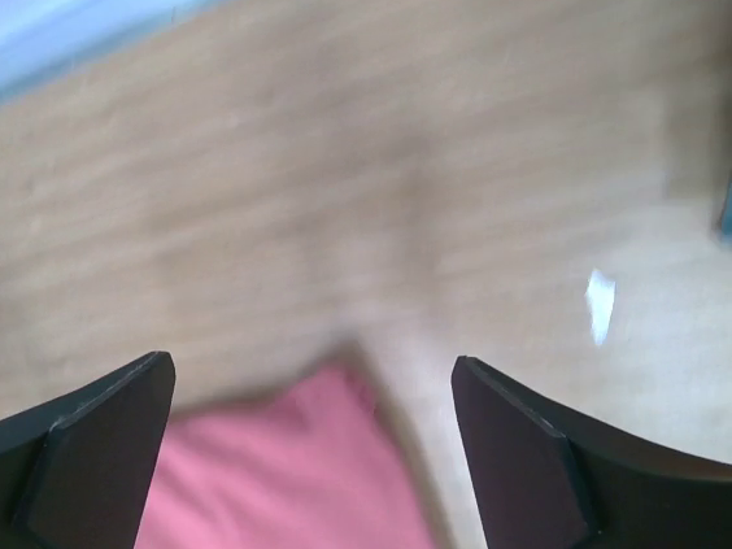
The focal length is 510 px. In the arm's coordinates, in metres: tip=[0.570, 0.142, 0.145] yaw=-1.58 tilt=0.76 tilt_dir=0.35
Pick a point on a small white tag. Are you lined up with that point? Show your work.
Small white tag: at (600, 292)
Spot straight below the gripper: (385, 300)
Gap right in the image ≈ 0.098 m
Gap up in the image ≈ 0.010 m
Image right, in the arm's axes = (cos(yaw), sin(yaw)) = (cos(-1.58), sin(-1.58)) = (-0.009, -1.000)
Image up, in the arm's axes = (-sin(yaw), cos(yaw)) = (1.000, -0.009)
Move = gap right × image right + gap up × image up = 0.098 × (-0.009, -1.000) + 0.010 × (1.000, -0.009) = (0.009, -0.098) m
Goal = tip + move = (0.570, 0.142) + (0.009, -0.098) = (0.579, 0.044) m
Length of the move = √(0.009² + (-0.098)²) = 0.098 m
Lined up (within 0.02 m)? 0.098 ≥ 0.02, so no
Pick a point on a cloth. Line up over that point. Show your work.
Cloth: at (283, 510)
Spot straight below the gripper: (385, 300)
Gap right in the image ≈ -0.052 m
Gap up in the image ≈ -0.122 m
Image right, in the arm's axes = (cos(yaw), sin(yaw)) = (cos(-1.58), sin(-1.58)) = (-0.009, -1.000)
Image up, in the arm's axes = (-sin(yaw), cos(yaw)) = (1.000, -0.009)
Move = gap right × image right + gap up × image up = -0.052 × (-0.009, -1.000) + (-0.122) × (1.000, -0.009) = (-0.122, 0.053) m
Goal = tip + move = (0.570, 0.142) + (-0.122, 0.053) = (0.448, 0.195) m
Length of the move = √((-0.122)² + 0.053²) = 0.133 m
Lined up before moving (within 0.02 m)? 0.133 ≥ 0.02, so no
